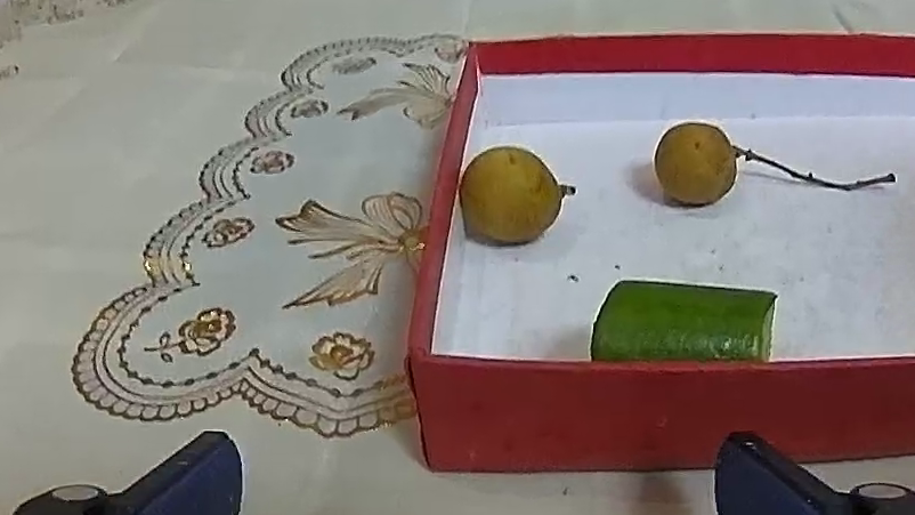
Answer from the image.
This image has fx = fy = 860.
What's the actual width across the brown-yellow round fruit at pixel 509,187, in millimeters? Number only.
30
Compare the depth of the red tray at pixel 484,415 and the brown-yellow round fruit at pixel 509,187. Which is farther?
brown-yellow round fruit
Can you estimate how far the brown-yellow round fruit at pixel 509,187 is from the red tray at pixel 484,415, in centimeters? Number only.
9.0
